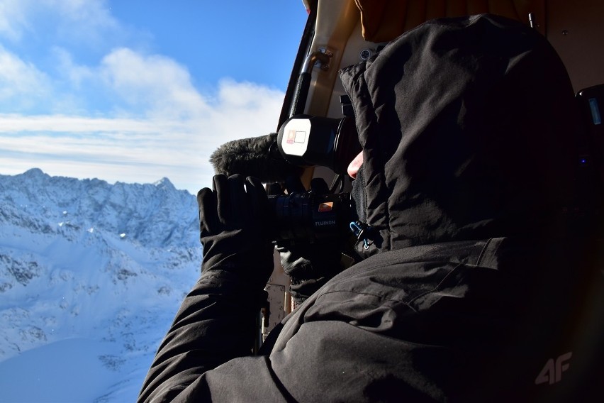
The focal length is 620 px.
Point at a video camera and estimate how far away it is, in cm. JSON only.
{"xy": [322, 153], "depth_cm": 89.9}
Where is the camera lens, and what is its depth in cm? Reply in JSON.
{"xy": [310, 216], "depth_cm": 88.6}
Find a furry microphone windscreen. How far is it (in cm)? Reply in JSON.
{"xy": [253, 159], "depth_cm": 104.7}
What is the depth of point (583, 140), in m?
0.635
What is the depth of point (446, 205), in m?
0.622
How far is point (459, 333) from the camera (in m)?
0.583
